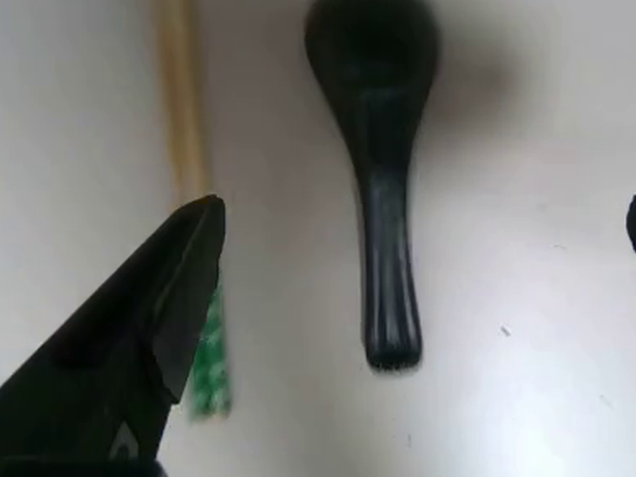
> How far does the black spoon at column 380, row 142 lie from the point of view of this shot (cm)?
It's 19.3 cm away.
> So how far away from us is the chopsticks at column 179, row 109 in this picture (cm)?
Its depth is about 20.8 cm.
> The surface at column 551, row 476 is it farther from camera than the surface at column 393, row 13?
yes
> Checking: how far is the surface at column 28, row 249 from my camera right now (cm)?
Roughly 21.6 cm from the viewpoint.
